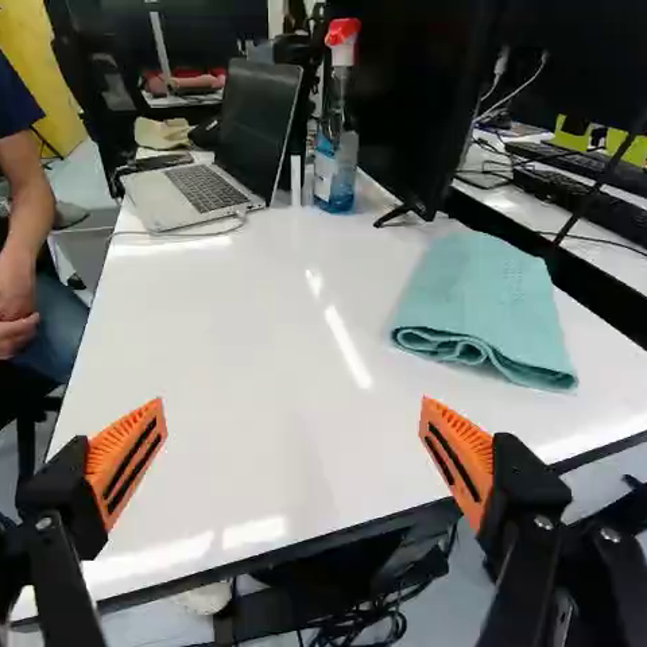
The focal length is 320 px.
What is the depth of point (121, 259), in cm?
48.9
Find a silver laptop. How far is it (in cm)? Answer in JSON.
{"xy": [179, 194], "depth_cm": 64.9}
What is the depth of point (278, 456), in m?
0.252
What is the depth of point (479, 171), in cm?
74.3
